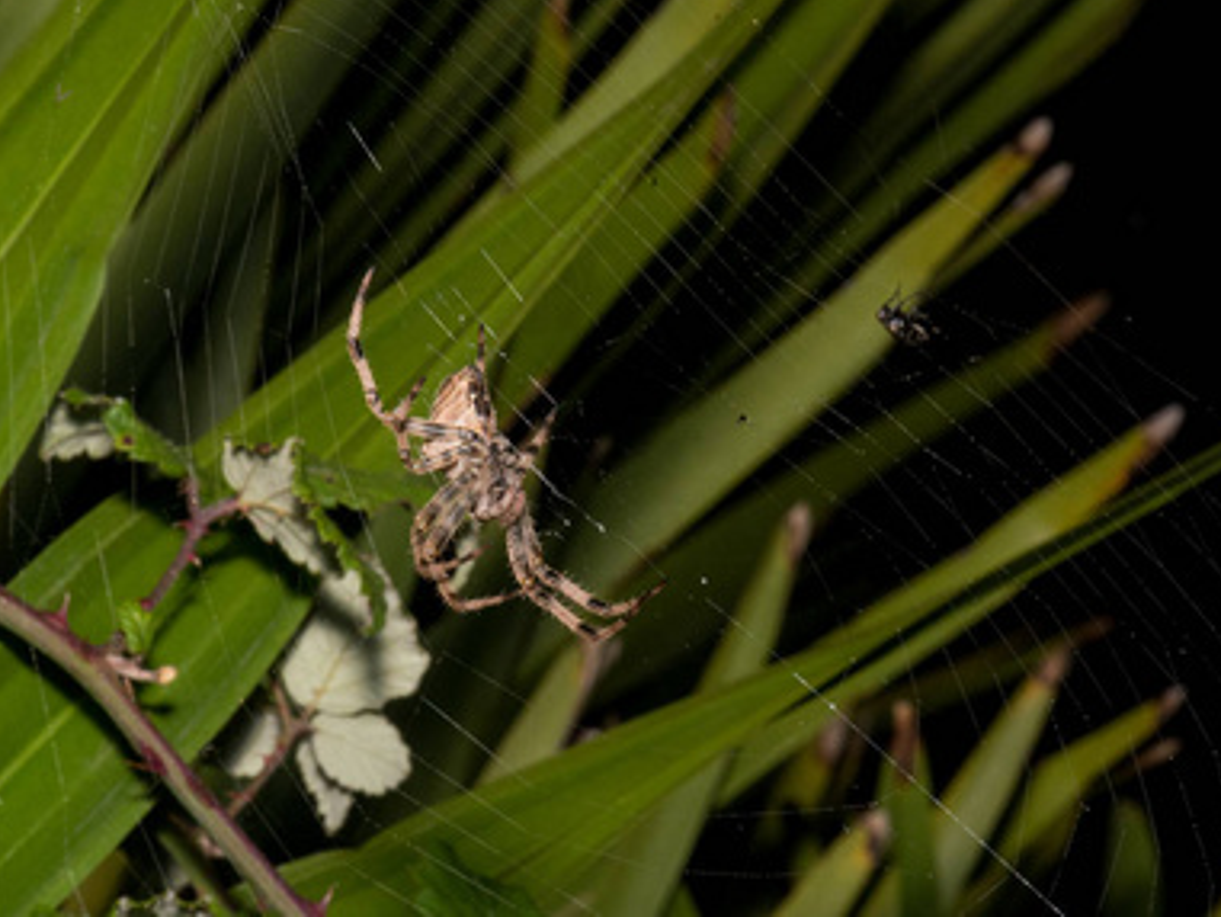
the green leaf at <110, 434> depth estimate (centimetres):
15.6
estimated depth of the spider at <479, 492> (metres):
0.210
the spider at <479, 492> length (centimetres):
4.0
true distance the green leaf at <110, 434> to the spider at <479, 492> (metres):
0.059
